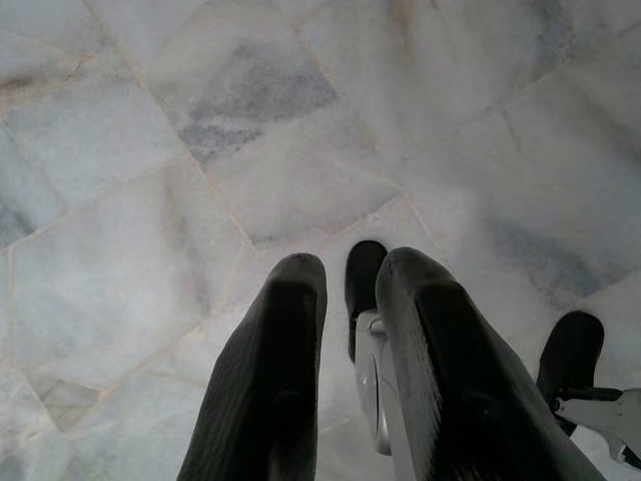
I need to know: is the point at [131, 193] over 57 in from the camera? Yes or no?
No.
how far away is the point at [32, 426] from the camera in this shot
27.7 in.
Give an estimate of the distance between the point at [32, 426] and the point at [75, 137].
20.2 in.
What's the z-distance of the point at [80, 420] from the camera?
27.4 in.
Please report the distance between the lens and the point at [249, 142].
26.2 in.
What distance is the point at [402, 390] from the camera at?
3.3 in.
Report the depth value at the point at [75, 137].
27.2 in.
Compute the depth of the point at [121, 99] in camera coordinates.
26.9 in.
